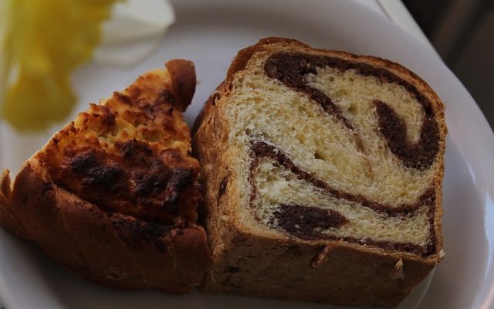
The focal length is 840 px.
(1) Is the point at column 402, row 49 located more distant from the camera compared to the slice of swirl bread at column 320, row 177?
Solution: yep
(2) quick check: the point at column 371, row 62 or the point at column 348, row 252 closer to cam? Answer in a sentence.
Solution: Depth-wise, of the point at column 371, row 62 and the point at column 348, row 252, the nearer is the point at column 348, row 252.
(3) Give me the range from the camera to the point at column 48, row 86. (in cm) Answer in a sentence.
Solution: In camera coordinates, the point at column 48, row 86 has a depth of 23.0 cm.
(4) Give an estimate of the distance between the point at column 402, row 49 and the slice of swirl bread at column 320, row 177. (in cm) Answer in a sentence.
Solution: Taking depth into account, the point at column 402, row 49 and the slice of swirl bread at column 320, row 177 are 11.7 cm apart.
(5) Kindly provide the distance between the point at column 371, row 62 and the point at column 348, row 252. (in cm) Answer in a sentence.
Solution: The distance of the point at column 371, row 62 from the point at column 348, row 252 is about 10.5 cm.
